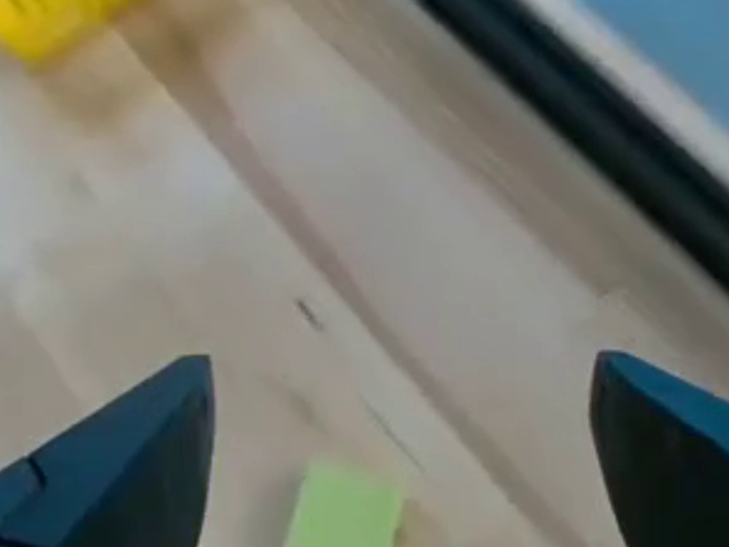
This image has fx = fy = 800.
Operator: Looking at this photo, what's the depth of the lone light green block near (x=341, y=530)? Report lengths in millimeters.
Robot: Roughly 232 millimeters.
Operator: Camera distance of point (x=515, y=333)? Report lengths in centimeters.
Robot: Close to 26.4 centimeters.
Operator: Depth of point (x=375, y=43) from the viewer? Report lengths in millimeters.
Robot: Maybe 303 millimeters.
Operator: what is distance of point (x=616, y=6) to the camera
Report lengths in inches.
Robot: Around 49.4 inches.
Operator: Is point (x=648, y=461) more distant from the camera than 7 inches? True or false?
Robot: False
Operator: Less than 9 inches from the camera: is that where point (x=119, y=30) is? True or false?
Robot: False
